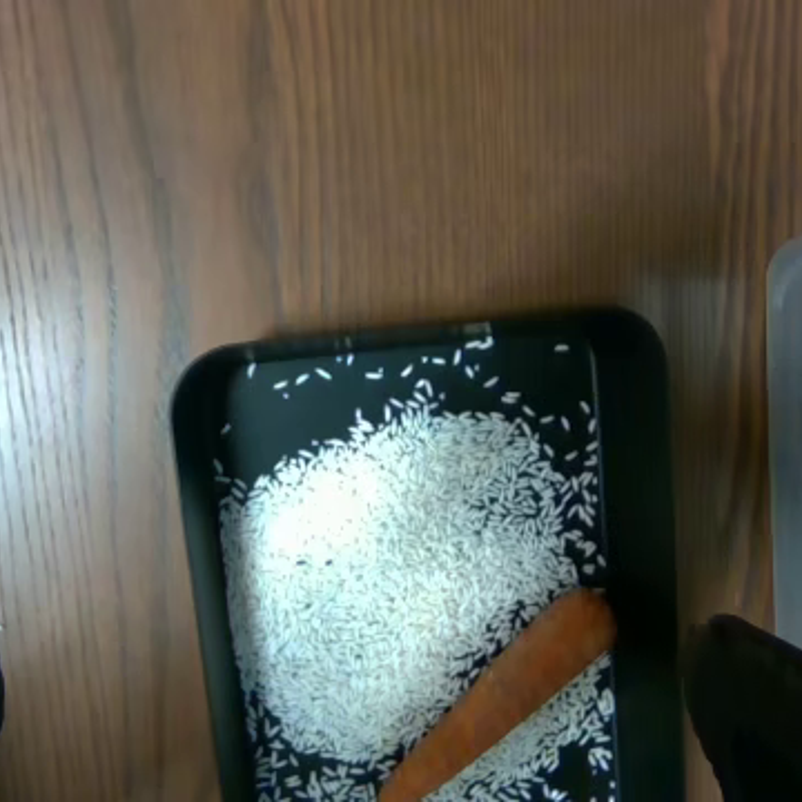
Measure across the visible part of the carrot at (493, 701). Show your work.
Physical size ≈ 2.3 cm
Endpoints: (475, 683), (516, 724)
Apparent size = √((516 - 475)² + (724 - 683)²) = 58 px
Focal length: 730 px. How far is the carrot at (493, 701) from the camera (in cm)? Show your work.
Distance from the camera = focal length · physical size / apparent size = 730 · 2.3 / 58 = 28.9 cm
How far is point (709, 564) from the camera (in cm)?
33.0
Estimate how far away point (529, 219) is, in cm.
30.4
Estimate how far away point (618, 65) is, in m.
0.301
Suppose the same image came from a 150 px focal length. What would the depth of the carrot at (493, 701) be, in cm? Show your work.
Distance from the camera = focal length · physical size / apparent size = 150 · 2.3 / 58 = 5.9 cm
